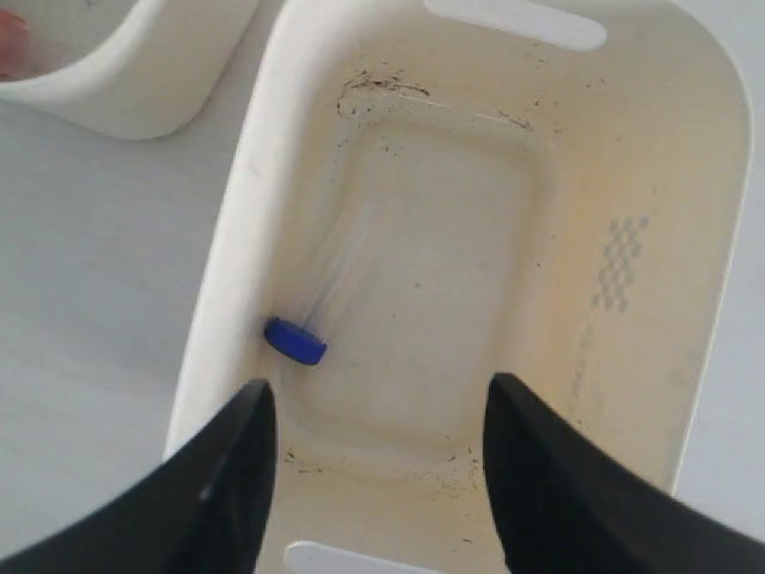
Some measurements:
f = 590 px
Gripper needs to go left or right to reach the blue-capped tube at pixel (314, 305)?
Options: left | right
=> left
would 14 centimetres of forward travel leave the gripper short of the blue-capped tube at pixel (314, 305)
Options: No | Yes
=> Yes
